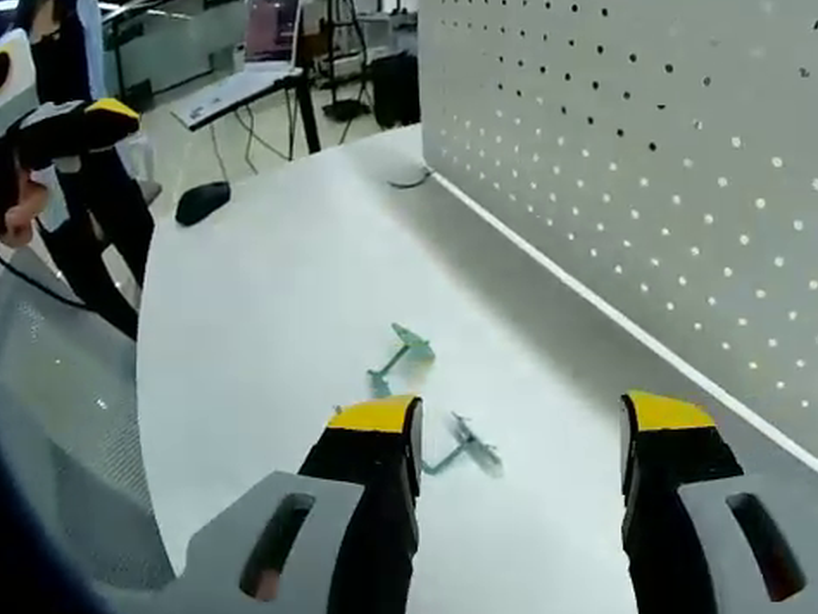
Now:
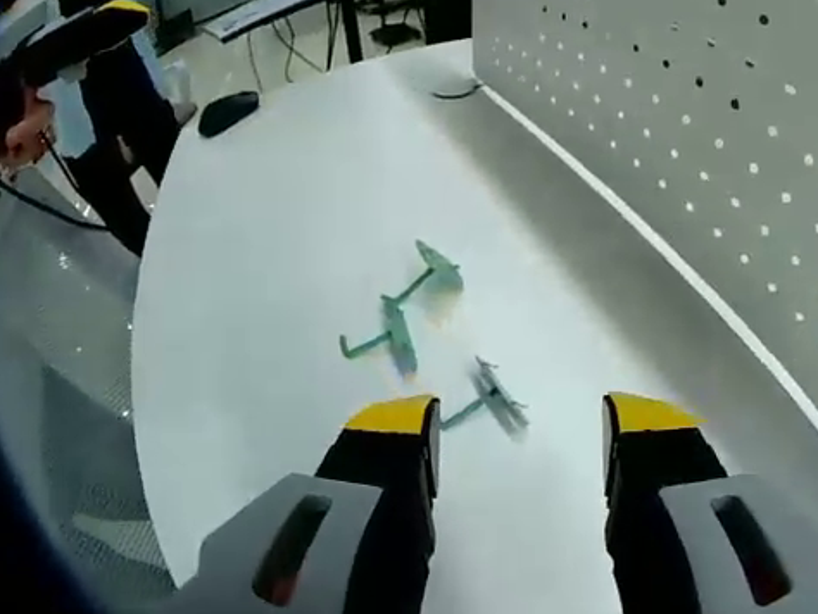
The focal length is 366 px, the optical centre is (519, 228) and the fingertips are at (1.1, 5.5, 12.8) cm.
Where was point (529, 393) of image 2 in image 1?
[502, 439]
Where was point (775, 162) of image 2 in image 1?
[729, 208]
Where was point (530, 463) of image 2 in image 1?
[509, 497]
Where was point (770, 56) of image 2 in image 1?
[709, 116]
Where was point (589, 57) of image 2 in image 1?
[539, 130]
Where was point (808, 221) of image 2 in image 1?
[767, 256]
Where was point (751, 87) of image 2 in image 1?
[695, 146]
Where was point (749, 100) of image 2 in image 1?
[695, 158]
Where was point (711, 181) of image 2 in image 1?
[670, 235]
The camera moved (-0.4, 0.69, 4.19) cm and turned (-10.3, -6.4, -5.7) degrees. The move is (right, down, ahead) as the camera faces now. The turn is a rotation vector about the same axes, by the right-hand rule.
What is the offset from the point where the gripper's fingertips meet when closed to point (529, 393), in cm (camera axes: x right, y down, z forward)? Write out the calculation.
Match in image 1: (502, 439)
Lens distortion: too large to triangulate
Depth ≈ 18.2 cm
Right of the camera ≈ 0.5 cm
Down from the camera ≈ 8.9 cm
From the fingertips = (right, down, depth) - fingertips = (0.5, 8.9, 18.2) - (1.1, 5.5, 12.8) = (-0.6, 3.4, 5.4) cm
If I closed now, would that point be between the fingertips? no
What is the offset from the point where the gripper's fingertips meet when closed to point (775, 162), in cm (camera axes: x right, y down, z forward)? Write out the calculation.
Match in image 1: (729, 208)
Lens distortion: too large to triangulate
Depth ≈ 15.6 cm
Right of the camera ≈ 13.5 cm
Down from the camera ≈ -3.4 cm
From the fingertips = (right, down, depth) - fingertips = (13.5, -3.4, 15.6) - (1.1, 5.5, 12.8) = (12.4, -8.9, 2.8) cm
If I closed now, would that point be between the fingertips? no
